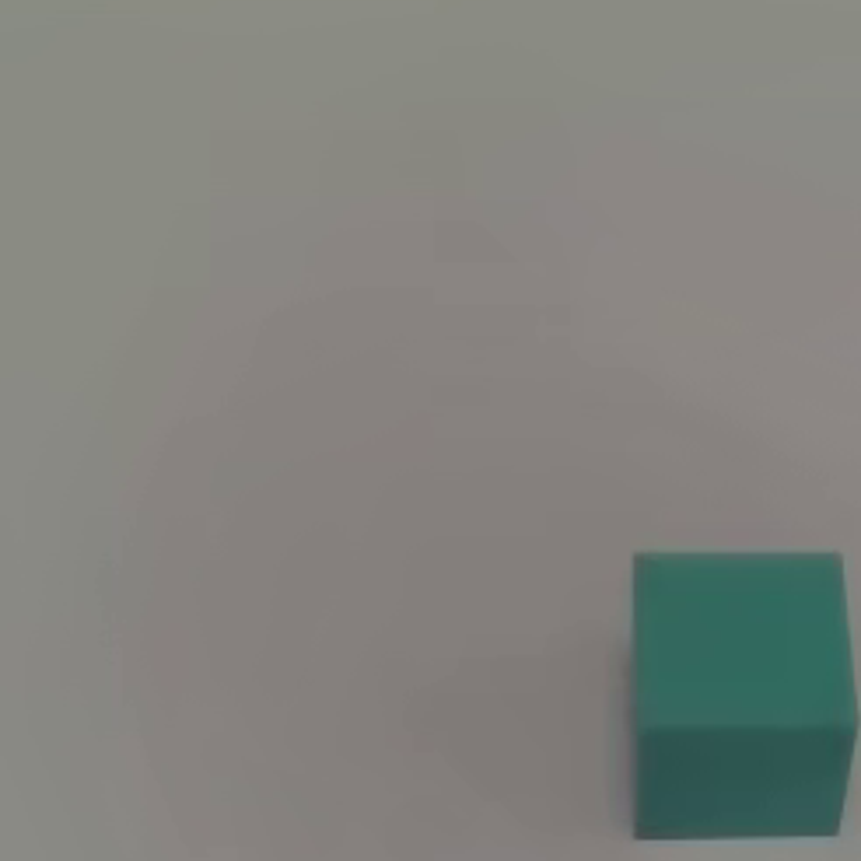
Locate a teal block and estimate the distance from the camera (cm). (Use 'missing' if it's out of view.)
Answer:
(740, 687), 35.9 centimeters
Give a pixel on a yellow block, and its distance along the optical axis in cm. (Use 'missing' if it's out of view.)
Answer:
missing
